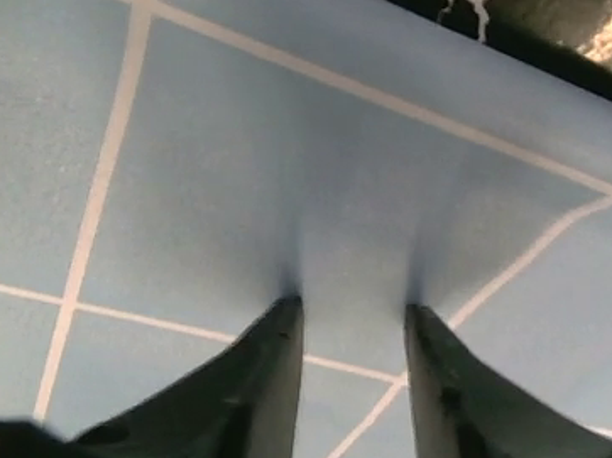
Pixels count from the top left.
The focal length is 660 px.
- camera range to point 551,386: 0.169 m
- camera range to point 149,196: 0.128 m
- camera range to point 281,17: 0.099 m
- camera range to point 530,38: 0.105 m
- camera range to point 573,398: 0.173 m
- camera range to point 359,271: 0.140 m
